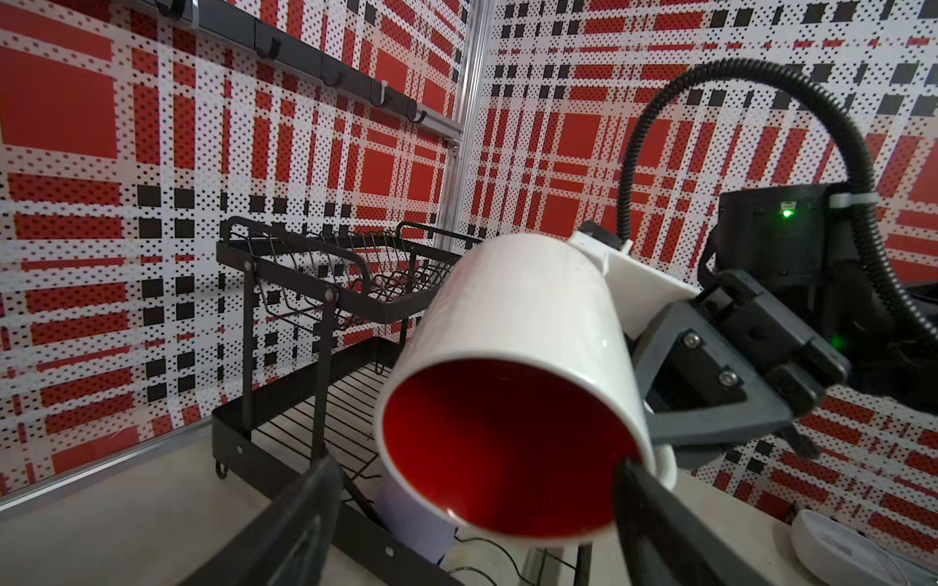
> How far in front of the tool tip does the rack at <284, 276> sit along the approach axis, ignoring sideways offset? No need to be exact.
roughly 8 inches
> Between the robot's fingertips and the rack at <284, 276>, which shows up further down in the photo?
the robot's fingertips
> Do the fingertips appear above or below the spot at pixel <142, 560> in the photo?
above
